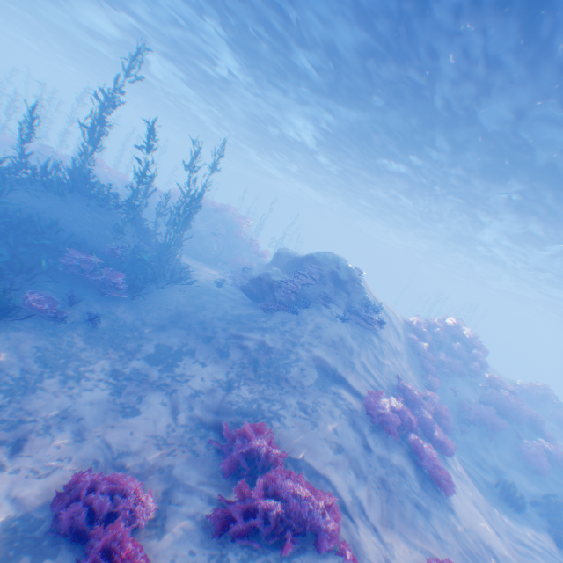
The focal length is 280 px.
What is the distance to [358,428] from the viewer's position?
27.6 ft

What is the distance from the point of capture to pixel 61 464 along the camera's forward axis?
221 inches

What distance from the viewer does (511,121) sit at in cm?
1149

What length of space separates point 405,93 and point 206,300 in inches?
521

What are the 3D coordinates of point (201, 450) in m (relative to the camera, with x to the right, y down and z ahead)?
(-1.89, 3.98, 6.61)

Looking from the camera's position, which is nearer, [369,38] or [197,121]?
[369,38]

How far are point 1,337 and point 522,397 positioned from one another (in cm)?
2667

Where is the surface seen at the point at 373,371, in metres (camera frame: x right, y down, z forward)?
(3.75, 3.68, 11.48)

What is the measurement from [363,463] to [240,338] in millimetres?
5579

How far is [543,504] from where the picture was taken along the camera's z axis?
1167 centimetres

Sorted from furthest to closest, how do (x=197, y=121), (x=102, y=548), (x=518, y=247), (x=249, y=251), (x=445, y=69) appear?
(x=197, y=121) > (x=518, y=247) > (x=249, y=251) > (x=445, y=69) > (x=102, y=548)

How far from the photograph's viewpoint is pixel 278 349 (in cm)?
1030

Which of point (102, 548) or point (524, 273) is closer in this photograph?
point (102, 548)

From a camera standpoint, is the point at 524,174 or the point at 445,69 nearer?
the point at 445,69

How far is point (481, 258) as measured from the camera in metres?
35.1

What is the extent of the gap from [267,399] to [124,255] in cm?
890

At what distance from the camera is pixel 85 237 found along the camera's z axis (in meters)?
11.2

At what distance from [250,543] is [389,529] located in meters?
3.53

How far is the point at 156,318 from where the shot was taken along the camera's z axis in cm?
1061

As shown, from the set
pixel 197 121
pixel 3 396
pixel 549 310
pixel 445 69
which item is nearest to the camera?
pixel 3 396

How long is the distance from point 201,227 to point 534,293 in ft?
151

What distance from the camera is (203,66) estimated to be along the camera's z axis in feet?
67.2

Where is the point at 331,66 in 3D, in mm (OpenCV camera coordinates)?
(2400, -10386, 13594)
